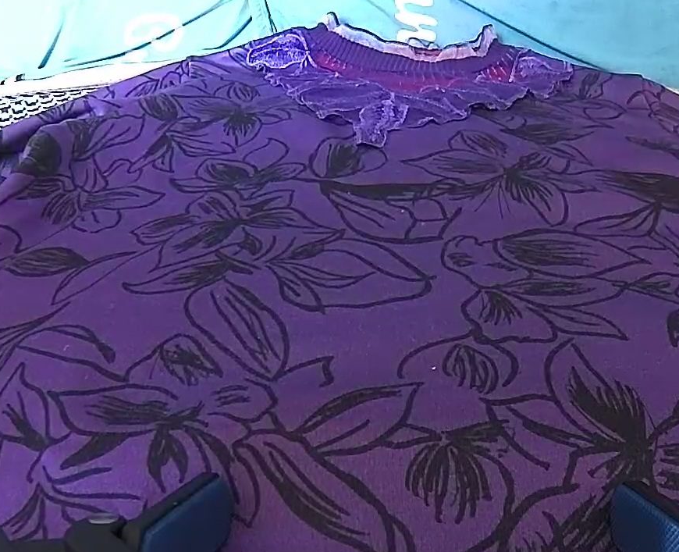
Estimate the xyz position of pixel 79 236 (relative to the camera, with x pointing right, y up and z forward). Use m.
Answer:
(-0.136, 0.024, 0.284)

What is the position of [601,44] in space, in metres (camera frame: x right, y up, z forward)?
(0.243, 0.232, 0.492)

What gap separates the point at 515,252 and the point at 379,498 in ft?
0.463

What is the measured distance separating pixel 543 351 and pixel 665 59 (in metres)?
0.453

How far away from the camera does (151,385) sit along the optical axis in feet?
0.599

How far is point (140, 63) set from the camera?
1.936 ft

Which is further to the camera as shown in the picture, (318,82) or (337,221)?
(318,82)

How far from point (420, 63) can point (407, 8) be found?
87mm

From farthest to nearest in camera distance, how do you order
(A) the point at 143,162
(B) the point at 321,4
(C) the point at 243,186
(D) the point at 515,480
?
1. (B) the point at 321,4
2. (A) the point at 143,162
3. (C) the point at 243,186
4. (D) the point at 515,480

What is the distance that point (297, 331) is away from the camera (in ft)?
0.669

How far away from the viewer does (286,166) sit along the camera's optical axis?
34.2 cm

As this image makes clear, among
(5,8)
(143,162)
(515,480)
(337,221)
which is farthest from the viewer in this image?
(5,8)

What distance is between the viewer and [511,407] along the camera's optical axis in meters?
0.164

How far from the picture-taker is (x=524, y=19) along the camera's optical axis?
0.505 metres

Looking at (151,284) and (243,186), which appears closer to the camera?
(151,284)

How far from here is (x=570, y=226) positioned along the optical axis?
0.849 feet

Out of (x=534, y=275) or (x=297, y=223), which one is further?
(x=297, y=223)

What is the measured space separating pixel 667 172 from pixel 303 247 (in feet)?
0.721

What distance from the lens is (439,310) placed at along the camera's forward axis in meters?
0.210

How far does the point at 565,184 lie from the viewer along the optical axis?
0.295 m

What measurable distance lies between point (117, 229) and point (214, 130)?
134 millimetres

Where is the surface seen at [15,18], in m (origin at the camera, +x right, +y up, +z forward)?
(-0.428, 0.343, 0.620)

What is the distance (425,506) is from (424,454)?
0.056 feet
